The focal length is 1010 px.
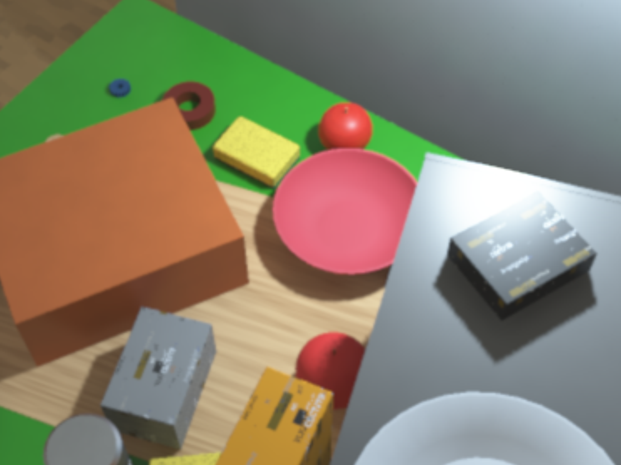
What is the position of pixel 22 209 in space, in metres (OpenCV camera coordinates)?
(-0.317, -0.025, 1.091)

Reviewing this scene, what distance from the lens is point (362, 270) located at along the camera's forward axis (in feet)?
3.651

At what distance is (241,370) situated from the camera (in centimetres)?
109.2

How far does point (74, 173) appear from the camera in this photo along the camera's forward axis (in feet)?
3.670

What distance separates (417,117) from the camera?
1.406 meters

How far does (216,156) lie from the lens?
4.085ft

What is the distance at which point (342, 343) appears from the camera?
102.9 cm

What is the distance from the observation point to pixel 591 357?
0.809 meters

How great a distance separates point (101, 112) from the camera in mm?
1300

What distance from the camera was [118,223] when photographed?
108.0 centimetres
